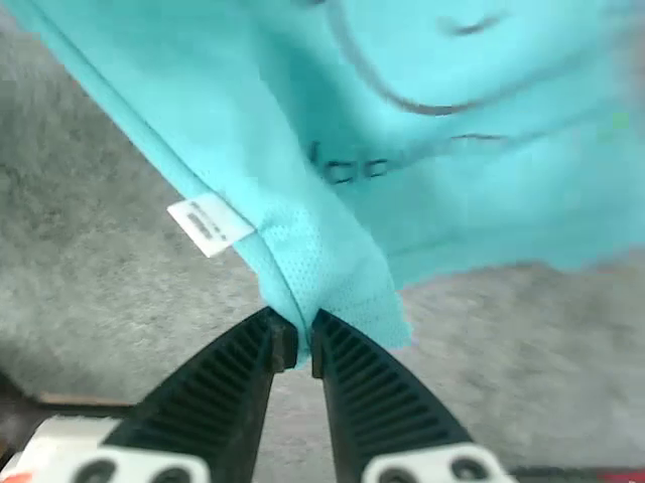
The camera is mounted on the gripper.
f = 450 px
Of the surface at (375,398) and the surface at (357,198), the camera is closer to the surface at (375,398).
The surface at (216,281) appears at a camera distance of 222mm.
The segment joining the surface at (216,281) and the surface at (122,180) has a length of 62mm.
From where the picture was taken, the surface at (364,58) is about 168mm away.
The camera sees the surface at (504,71) at a depth of 175mm.
Along the camera's viewing axis, the surface at (77,142) is 191mm out.
distance from the surface at (357,198) to the surface at (77,142) is roughly 119mm
The range from the camera to the surface at (122,180) is 198mm.
